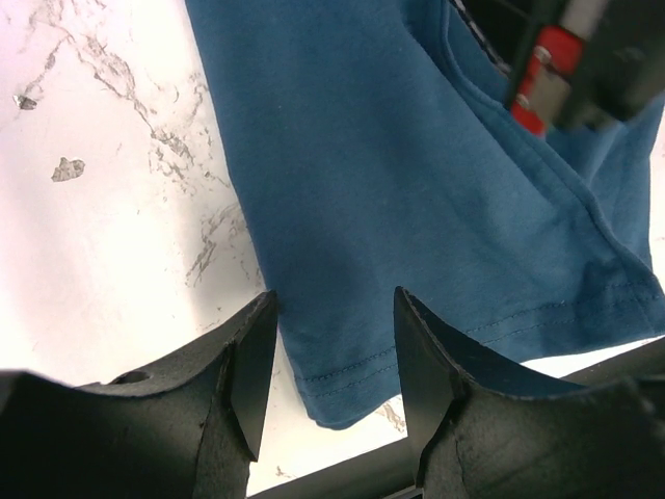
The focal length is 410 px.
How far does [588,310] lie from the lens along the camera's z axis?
18.8cm

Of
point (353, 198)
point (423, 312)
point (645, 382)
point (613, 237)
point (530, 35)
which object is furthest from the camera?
point (613, 237)

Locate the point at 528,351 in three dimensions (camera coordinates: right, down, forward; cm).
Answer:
(8.6, 4.6, 18.4)

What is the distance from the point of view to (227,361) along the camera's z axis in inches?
3.41

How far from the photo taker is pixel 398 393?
0.172m

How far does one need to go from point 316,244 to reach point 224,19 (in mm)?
86

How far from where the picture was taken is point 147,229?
0.147 meters

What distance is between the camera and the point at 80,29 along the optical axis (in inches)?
5.39

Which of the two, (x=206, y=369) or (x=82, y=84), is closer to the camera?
(x=206, y=369)

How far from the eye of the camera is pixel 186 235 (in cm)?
15.0

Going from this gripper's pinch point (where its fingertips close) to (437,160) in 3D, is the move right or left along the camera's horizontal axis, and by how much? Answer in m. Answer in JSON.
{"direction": "right", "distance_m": 0.041}

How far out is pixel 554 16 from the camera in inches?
2.63

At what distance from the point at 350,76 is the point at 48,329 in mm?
143

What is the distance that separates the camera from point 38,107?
0.135m

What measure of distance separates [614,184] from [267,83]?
164 millimetres

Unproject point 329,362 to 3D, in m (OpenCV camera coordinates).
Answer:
(-0.003, 0.044, 0.163)

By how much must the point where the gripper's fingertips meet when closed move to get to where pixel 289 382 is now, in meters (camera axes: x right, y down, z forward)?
(-0.018, 0.034, 0.015)

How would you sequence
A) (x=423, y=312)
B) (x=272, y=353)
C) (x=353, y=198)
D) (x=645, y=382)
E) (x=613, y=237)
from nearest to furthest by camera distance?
(x=645, y=382) < (x=423, y=312) < (x=272, y=353) < (x=353, y=198) < (x=613, y=237)

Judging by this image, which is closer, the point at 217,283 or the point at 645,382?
the point at 645,382

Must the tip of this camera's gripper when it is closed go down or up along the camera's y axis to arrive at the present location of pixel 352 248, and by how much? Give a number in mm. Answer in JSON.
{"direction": "up", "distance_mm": 19}

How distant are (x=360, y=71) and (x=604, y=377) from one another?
0.628 feet

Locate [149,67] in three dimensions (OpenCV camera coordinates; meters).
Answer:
(-0.067, -0.065, 0.143)

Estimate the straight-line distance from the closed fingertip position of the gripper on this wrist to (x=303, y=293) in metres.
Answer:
0.014

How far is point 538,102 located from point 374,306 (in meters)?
0.104

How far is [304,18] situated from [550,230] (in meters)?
0.135

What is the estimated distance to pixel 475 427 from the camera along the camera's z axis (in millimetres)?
62

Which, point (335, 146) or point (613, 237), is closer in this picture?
point (335, 146)
